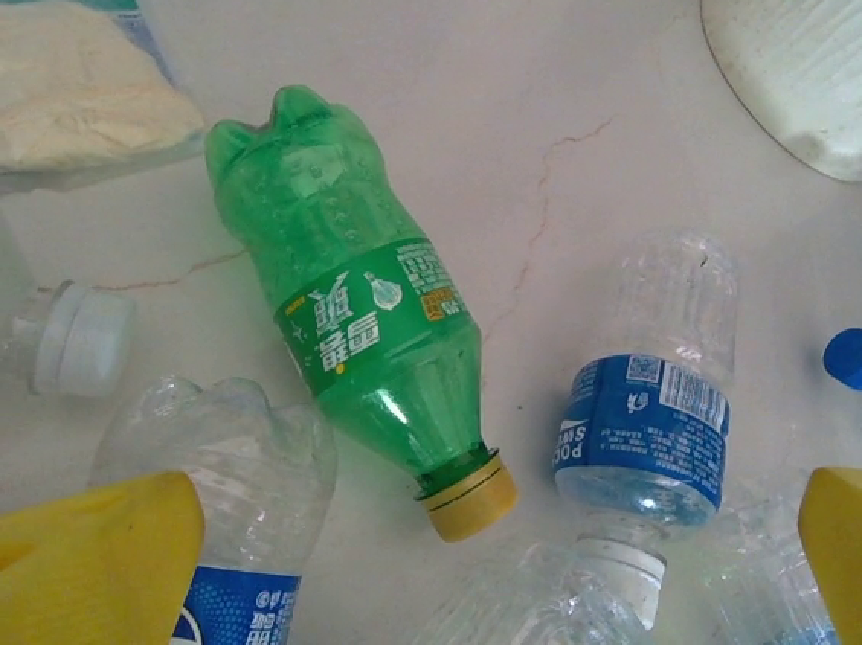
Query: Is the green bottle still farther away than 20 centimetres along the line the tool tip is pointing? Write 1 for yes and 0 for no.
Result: 0
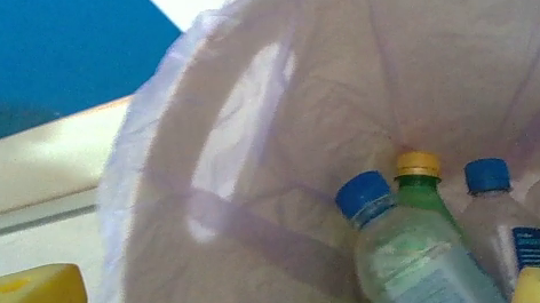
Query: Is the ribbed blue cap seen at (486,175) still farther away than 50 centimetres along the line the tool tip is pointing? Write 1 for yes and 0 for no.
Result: 0
